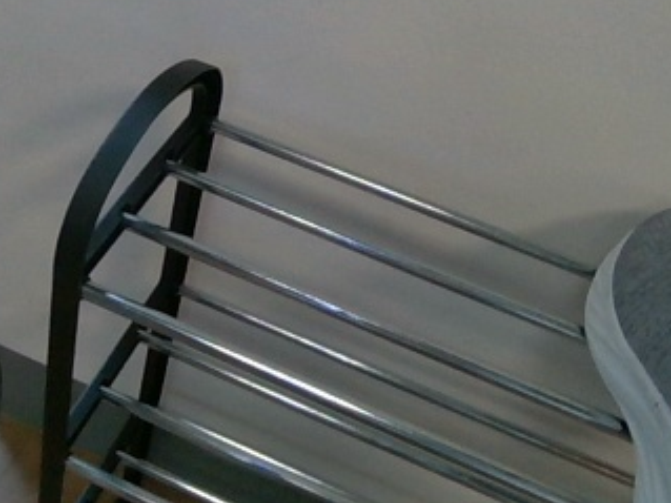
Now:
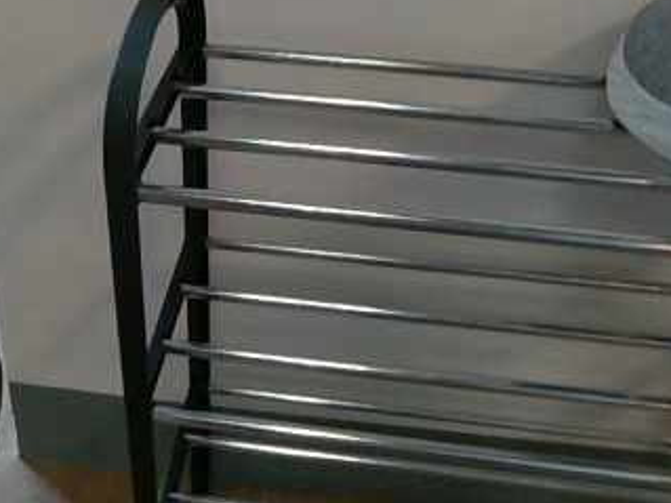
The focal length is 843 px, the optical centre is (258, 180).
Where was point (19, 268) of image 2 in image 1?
[12, 248]
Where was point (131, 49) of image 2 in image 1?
[107, 159]
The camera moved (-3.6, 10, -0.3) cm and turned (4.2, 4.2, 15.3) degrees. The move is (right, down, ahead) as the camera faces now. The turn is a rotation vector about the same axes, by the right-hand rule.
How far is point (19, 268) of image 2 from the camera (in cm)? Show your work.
Match in image 1: (12, 248)
Lens distortion: small
Without the rotation = (12, 248) rotated by (-4.2, -4.2, -15.3) degrees = (-23, 386)
Shift in y = 386 - 268 = 118 px
Pixels from centre = 386 - 180 = 206 px
Depth = (focal length · move down - pixels from centre · move ahead) / shift = (843 · 10 - 206 · (-0.3)) / 118 = (8430 - (-61.8)) / 118 = 8491.8 / 118 = 72.0 cm
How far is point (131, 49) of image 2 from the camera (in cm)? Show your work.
Match in image 1: (107, 159)
Lens distortion: small
Without the rotation = (107, 159) rotated by (-4.2, -4.2, -15.3) degrees = (51, 270)
Shift in y = 270 - 49 = 221 px
Pixels from centre = 270 - 180 = 90 px
Depth = (focal length · move down - pixels from centre · move ahead) / shift = (843 · 10 - 90 · (-0.3)) / 221 = (8430 - (-27)) / 221 = 8457 / 221 = 38.3 cm
